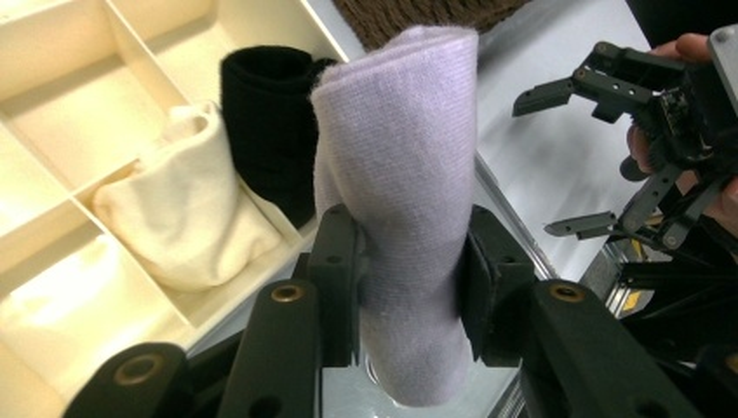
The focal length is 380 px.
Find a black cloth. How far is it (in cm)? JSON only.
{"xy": [260, 124], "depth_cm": 14.5}
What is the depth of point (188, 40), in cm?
20.7
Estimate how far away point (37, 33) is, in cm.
14.7
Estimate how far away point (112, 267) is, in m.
0.18
